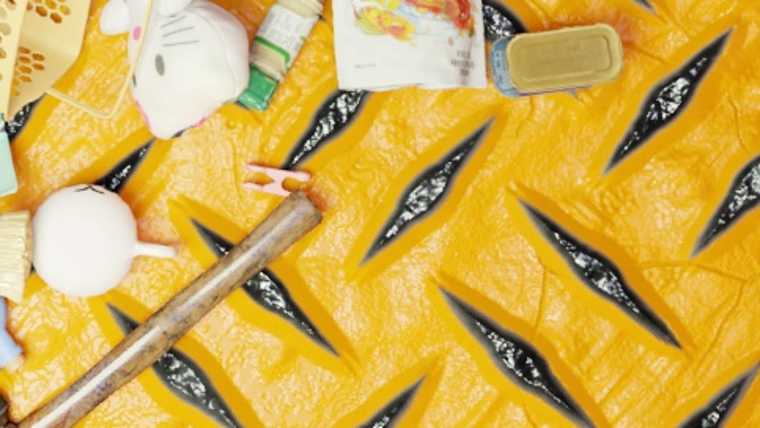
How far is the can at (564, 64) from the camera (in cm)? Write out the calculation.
Endpoints: (489, 69), (622, 52)
Actual size ≈ 11.2 cm
Size in pixels = √((622 - 489)² + (69 - 52)²) = 134 px
Focal length ≈ 1440 px
Depth = focal length · actual size / size in pixels = 1440 · 11.2 / 134 = 120.4 cm
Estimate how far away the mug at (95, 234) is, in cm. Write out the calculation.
Endpoints: (32, 250), (177, 250)
Actual size ≈ 11.8 cm
Size in pixels = 177 - 32 = 145 px
Depth = focal length · actual size / size in pixels = 1440 · 11.8 / 145 = 117.2 cm
